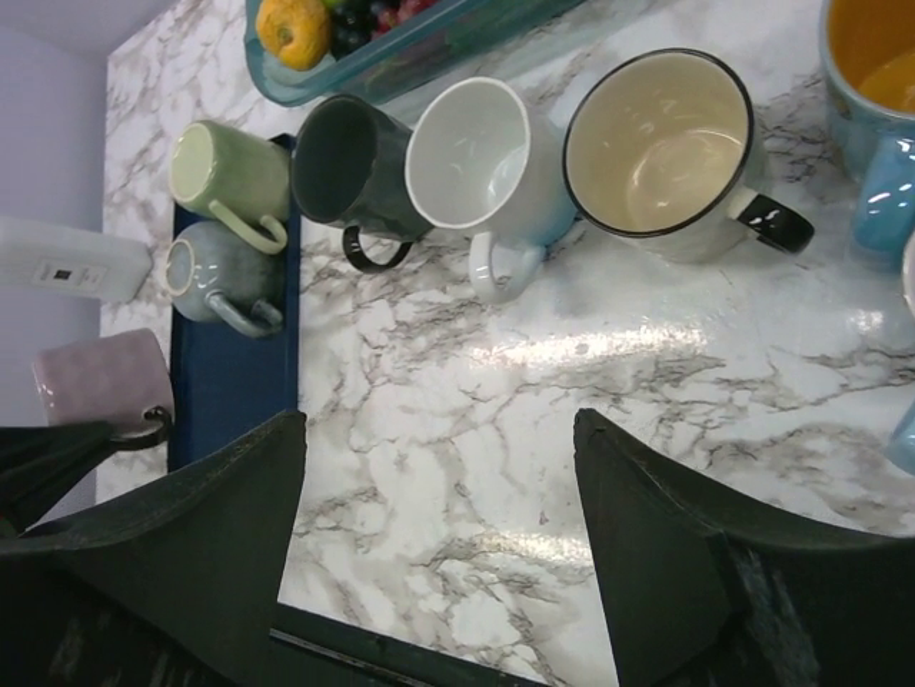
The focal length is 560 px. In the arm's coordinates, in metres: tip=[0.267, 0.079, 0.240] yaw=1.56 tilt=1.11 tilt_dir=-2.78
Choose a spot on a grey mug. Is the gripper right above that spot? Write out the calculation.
Grey mug: at (220, 279)
Spot straight below the gripper: (679, 413)
Error right in the image ≈ -0.358 m
Error up in the image ≈ 0.119 m
Image right, in the arm's axes = (cos(yaw), sin(yaw)) = (cos(1.56), sin(1.56)) = (0.011, 1.000)
Image up, in the arm's axes = (-sin(yaw), cos(yaw)) = (-1.000, 0.011)
Move = error right × image right + error up × image up = -0.358 × (0.011, 1.000) + 0.119 × (-1.000, 0.011) = (-0.123, -0.357) m
New position = tip + move = (0.267, 0.079) + (-0.123, -0.357) = (0.144, -0.278) m
Distance to move = √((-0.123)² + (-0.357)²) = 0.378 m
Lined up (within 0.02 m)? 0.378 ≥ 0.02, so no
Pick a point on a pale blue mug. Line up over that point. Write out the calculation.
Pale blue mug: at (872, 135)
Spot straight below the gripper: (679, 413)
Error right in the image ≈ 0.101 m
Error up in the image ≈ 0.101 m
Image right, in the arm's axes = (cos(yaw), sin(yaw)) = (cos(1.56), sin(1.56)) = (0.011, 1.000)
Image up, in the arm's axes = (-sin(yaw), cos(yaw)) = (-1.000, 0.011)
Move = error right × image right + error up × image up = 0.101 × (0.011, 1.000) + 0.101 × (-1.000, 0.011) = (-0.100, 0.102) m
New position = tip + move = (0.267, 0.079) + (-0.100, 0.102) = (0.167, 0.181) m
Distance to move = √((-0.100)² + 0.102²) = 0.143 m
Lined up already (within 0.02 m)? 0.143 ≥ 0.02, so no
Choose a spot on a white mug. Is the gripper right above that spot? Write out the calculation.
White mug: at (483, 156)
Spot straight below the gripper: (679, 413)
Error right in the image ≈ -0.110 m
Error up in the image ≈ 0.176 m
Image right, in the arm's axes = (cos(yaw), sin(yaw)) = (cos(1.56), sin(1.56)) = (0.011, 1.000)
Image up, in the arm's axes = (-sin(yaw), cos(yaw)) = (-1.000, 0.011)
Move = error right × image right + error up × image up = -0.110 × (0.011, 1.000) + 0.176 × (-1.000, 0.011) = (-0.177, -0.108) m
New position = tip + move = (0.267, 0.079) + (-0.177, -0.108) = (0.090, -0.029) m
Distance to move = √((-0.177)² + (-0.108)²) = 0.207 m
Lined up (within 0.02 m)? 0.207 ≥ 0.02, so no
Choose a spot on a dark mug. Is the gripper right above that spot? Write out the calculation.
Dark mug: at (350, 146)
Spot straight below the gripper: (679, 413)
Error right in the image ≈ -0.202 m
Error up in the image ≈ 0.197 m
Image right, in the arm's axes = (cos(yaw), sin(yaw)) = (cos(1.56), sin(1.56)) = (0.011, 1.000)
Image up, in the arm's axes = (-sin(yaw), cos(yaw)) = (-1.000, 0.011)
Move = error right × image right + error up × image up = -0.202 × (0.011, 1.000) + 0.197 × (-1.000, 0.011) = (-0.199, -0.200) m
New position = tip + move = (0.267, 0.079) + (-0.199, -0.200) = (0.068, -0.121) m
Distance to move = √((-0.199)² + (-0.200)²) = 0.282 m
Lined up (within 0.02 m)? 0.282 ≥ 0.02, so no
